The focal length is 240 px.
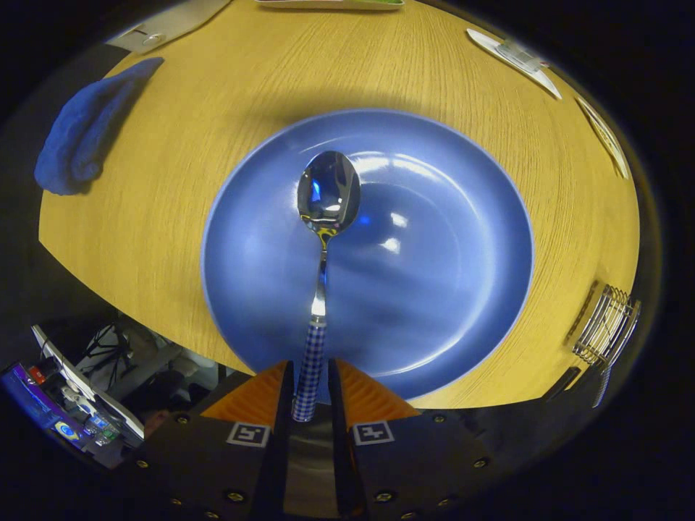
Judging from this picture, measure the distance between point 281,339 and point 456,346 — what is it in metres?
0.127

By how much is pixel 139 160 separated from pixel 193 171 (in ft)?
0.248

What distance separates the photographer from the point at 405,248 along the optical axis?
0.148 m

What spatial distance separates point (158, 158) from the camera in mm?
132

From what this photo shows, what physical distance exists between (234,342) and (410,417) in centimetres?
10.8

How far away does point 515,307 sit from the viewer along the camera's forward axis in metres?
0.131

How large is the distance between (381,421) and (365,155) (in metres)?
0.156

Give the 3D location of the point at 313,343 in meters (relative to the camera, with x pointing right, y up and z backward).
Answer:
(-0.019, -0.056, -0.132)

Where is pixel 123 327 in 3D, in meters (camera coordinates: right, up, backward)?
(-1.120, -0.386, -0.749)

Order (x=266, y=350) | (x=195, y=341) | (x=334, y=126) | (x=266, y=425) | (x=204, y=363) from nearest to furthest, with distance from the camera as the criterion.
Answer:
(x=266, y=425) < (x=334, y=126) < (x=266, y=350) < (x=195, y=341) < (x=204, y=363)

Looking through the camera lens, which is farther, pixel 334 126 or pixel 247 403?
pixel 334 126

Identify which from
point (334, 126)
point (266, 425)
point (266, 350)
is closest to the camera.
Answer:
point (266, 425)

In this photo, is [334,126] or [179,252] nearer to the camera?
[334,126]

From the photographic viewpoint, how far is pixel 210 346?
16.5 centimetres

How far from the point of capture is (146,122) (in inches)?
4.80

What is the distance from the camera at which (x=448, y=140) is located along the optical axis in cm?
11.8

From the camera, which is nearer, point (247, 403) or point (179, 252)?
point (247, 403)

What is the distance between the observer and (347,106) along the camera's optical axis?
0.431 feet

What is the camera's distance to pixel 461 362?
14.4 cm

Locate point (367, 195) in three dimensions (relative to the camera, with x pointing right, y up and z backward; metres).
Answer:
(0.013, 0.045, -0.140)

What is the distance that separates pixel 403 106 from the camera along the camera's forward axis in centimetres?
13.1

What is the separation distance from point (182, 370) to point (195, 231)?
1159mm

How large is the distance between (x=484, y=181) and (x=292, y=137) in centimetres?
12.1
